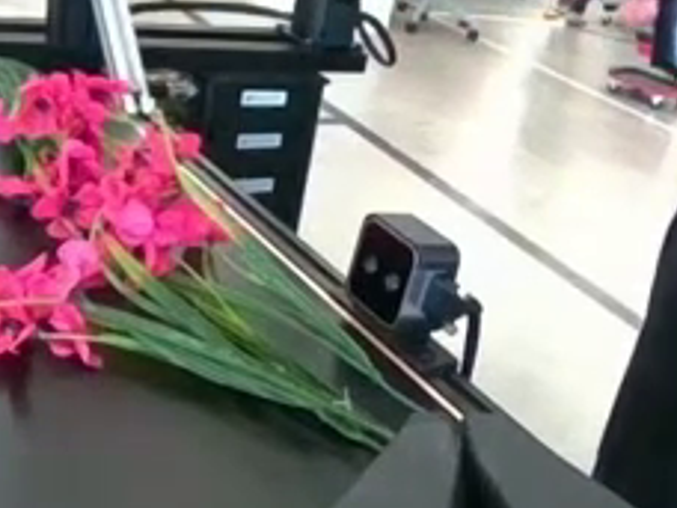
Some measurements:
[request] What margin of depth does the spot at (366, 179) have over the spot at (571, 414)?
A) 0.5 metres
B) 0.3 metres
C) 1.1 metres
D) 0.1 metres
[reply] C)
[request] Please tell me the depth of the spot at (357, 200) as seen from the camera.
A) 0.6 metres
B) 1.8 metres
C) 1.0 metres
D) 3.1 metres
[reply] D)
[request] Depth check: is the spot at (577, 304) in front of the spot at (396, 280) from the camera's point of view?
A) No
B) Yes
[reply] A)
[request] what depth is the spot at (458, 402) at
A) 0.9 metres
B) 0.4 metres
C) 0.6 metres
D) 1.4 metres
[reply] B)
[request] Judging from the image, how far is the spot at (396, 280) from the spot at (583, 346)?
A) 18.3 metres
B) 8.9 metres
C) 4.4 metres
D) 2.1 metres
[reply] D)
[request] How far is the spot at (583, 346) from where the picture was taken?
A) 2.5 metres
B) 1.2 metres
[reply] A)
